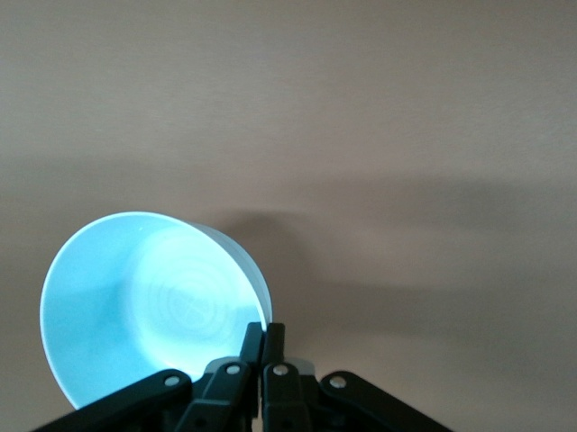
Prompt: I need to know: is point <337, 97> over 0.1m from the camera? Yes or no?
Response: yes

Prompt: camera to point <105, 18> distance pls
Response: Roughly 23cm.

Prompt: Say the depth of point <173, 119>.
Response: Around 24cm.

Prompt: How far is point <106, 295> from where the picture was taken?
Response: I'd say 18cm.

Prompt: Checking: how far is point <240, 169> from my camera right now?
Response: Its depth is about 24cm.

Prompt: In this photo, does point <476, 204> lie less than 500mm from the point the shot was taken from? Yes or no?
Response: yes

